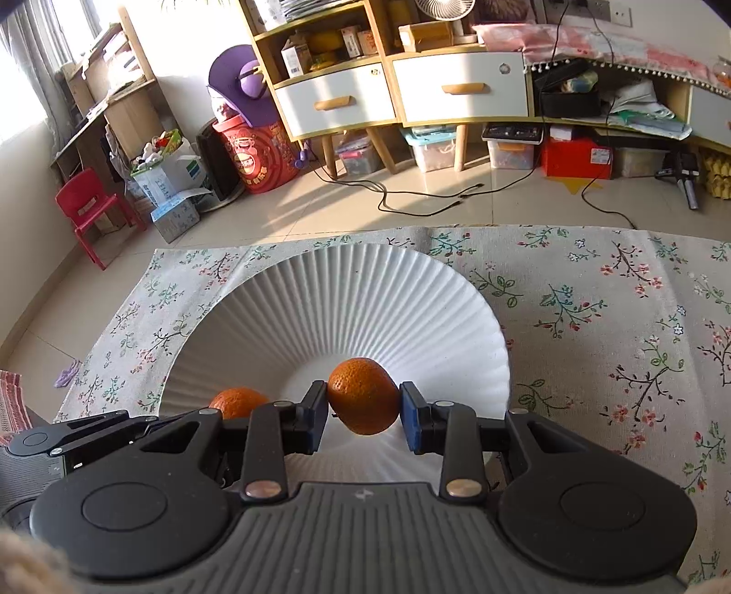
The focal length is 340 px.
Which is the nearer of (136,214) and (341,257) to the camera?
(341,257)

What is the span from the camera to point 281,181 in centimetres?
125.2

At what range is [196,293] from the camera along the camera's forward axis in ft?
1.095

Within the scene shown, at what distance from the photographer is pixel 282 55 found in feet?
2.666

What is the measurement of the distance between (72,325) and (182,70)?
1.269 meters

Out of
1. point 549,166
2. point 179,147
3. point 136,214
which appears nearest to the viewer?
point 549,166

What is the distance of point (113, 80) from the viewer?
116.3cm

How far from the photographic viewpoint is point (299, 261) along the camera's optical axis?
0.817 feet

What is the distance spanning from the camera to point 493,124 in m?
0.851

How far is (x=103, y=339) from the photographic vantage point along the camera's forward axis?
0.338m

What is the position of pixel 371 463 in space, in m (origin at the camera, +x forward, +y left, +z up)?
(0.162, -0.004, -0.078)

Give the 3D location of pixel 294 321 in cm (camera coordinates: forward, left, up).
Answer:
(23.7, 4.8, -0.8)

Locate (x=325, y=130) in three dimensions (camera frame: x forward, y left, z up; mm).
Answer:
(987, 119, 582)

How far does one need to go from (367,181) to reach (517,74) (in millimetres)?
608

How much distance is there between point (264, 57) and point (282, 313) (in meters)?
1.015

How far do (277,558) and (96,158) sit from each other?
2.211m

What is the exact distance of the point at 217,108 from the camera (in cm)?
108.5

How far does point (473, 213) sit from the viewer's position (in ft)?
2.781

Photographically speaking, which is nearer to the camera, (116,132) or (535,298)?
(535,298)

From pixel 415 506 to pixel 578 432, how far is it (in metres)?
0.150

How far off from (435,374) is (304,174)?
1254mm

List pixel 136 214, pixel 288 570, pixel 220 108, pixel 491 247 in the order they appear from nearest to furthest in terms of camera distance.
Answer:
pixel 288 570, pixel 491 247, pixel 220 108, pixel 136 214

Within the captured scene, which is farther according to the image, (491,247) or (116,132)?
(116,132)
